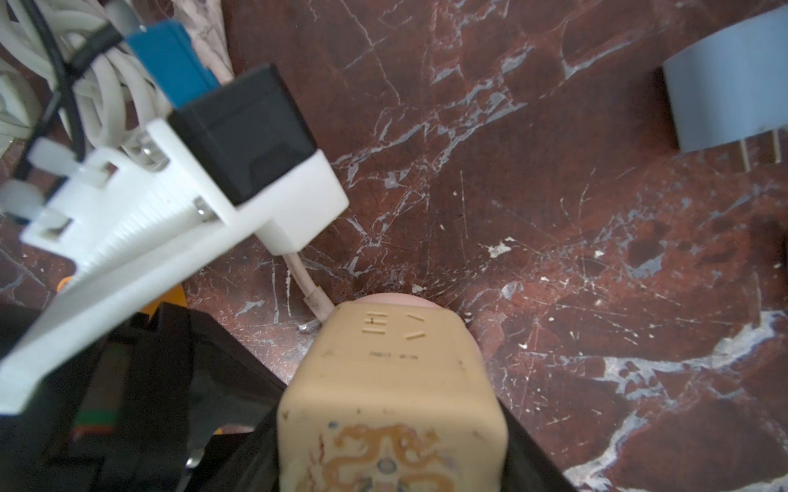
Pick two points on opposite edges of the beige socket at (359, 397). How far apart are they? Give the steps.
Physical size ≈ 5.4 cm
Opposite edges: (282, 397), (495, 397)
Apparent size = 495 - 282 = 213 px
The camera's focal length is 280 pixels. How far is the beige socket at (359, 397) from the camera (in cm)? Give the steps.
Distance = focal length · physical size / apparent size = 280 · 5.4 / 213 = 7.1 cm
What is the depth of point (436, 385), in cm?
7.1
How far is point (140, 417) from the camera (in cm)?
6.1
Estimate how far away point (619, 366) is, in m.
0.155
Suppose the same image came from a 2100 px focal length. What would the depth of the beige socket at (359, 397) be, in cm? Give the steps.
Distance = focal length · physical size / apparent size = 2100 · 5.4 / 213 = 53.2 cm
